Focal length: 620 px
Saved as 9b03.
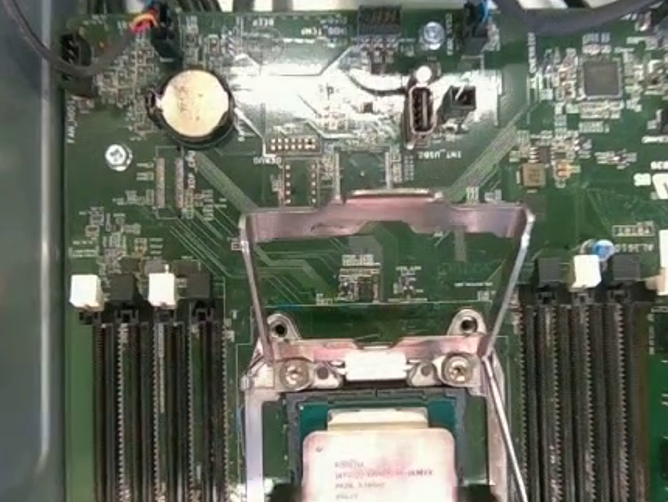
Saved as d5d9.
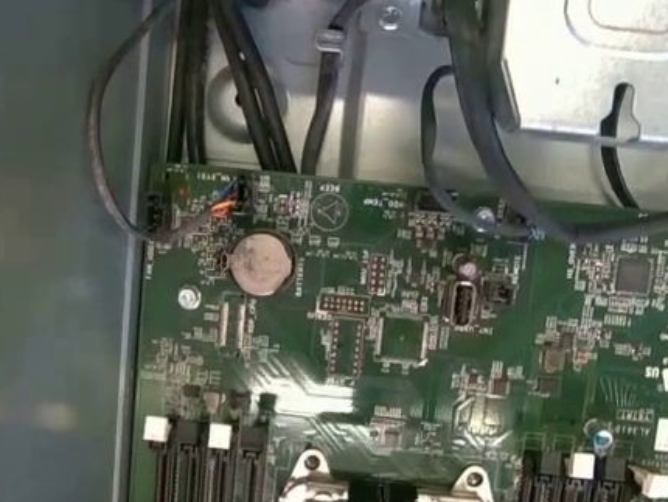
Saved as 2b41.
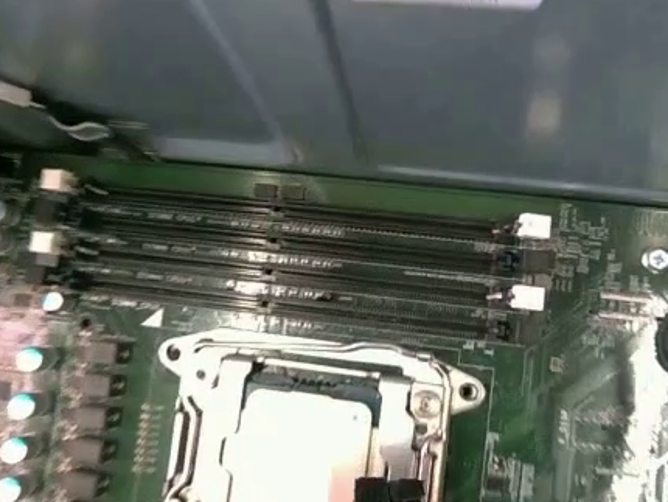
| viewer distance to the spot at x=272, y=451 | 0.183 metres. |
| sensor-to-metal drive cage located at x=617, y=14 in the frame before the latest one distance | 0.117 metres. |
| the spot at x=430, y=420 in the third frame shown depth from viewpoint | 0.180 metres. |
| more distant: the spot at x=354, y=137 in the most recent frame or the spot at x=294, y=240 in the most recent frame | The spot at x=294, y=240 in the most recent frame. |
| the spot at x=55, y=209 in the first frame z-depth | 0.181 metres. |
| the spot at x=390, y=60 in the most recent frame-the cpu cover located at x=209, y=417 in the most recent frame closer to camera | The spot at x=390, y=60 in the most recent frame. |
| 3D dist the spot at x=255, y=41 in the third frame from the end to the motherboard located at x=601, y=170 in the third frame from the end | 0.112 metres. |
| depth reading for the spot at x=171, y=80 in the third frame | 0.150 metres. |
